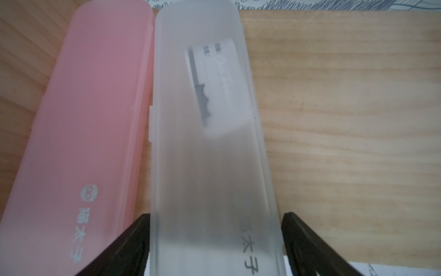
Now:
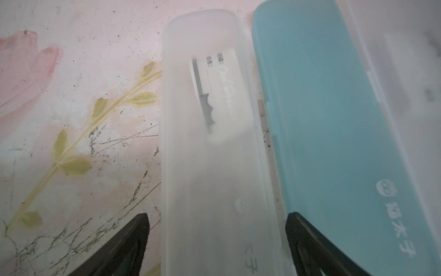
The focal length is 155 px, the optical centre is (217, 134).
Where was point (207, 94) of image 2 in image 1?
moved
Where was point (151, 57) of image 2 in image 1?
out of view
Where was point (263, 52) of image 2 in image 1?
out of view
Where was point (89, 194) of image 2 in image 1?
out of view
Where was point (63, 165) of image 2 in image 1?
out of view
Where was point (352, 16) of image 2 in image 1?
out of view
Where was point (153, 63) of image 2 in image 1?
out of view
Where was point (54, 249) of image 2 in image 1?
out of view
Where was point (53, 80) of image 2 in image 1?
out of view
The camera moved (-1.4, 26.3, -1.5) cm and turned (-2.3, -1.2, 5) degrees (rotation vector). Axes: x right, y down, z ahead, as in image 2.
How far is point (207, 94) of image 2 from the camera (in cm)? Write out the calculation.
In image 1: it moved, so can't triangulate
Depth ≈ 12.6 cm
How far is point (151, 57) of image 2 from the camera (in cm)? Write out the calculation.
In image 1: out of view, so can't triangulate
Depth ≈ 15.8 cm
